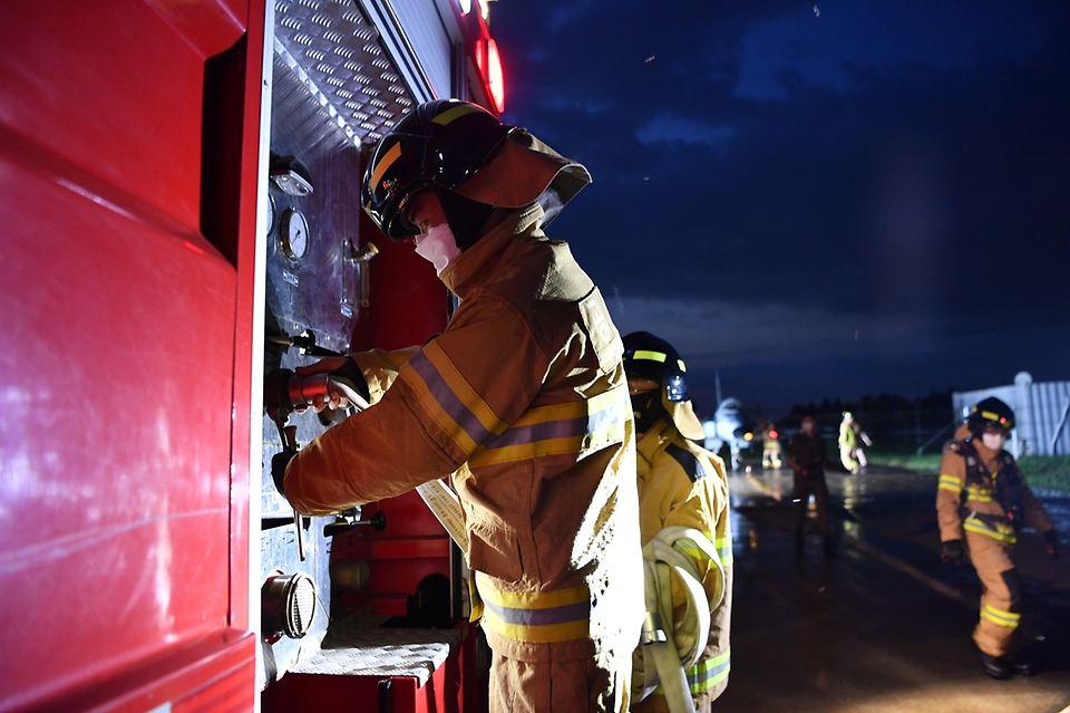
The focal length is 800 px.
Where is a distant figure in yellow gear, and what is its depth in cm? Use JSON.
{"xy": [990, 528], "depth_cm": 467.8}
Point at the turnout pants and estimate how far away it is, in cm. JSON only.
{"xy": [995, 594], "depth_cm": 468.7}
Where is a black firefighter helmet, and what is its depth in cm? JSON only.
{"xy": [459, 160], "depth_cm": 163.4}
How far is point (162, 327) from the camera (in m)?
1.053
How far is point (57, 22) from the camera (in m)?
0.987
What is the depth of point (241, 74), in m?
1.228
